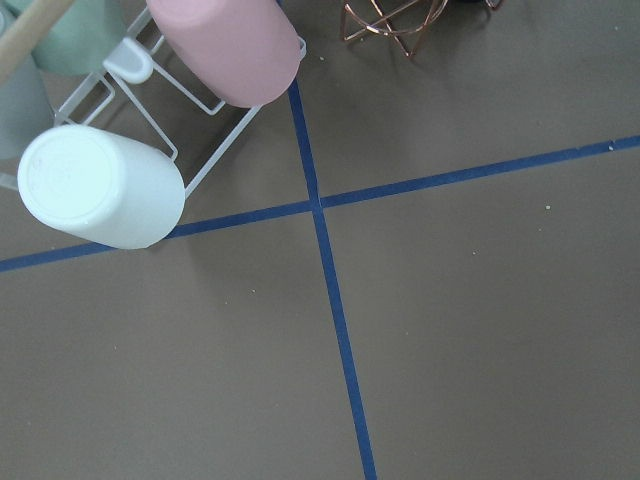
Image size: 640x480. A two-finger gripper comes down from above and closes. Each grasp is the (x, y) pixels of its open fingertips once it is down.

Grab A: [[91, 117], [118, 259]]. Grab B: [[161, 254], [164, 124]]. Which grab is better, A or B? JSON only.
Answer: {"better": "A", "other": "slips"}

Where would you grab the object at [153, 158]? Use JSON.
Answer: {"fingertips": [[83, 255], [131, 122]]}

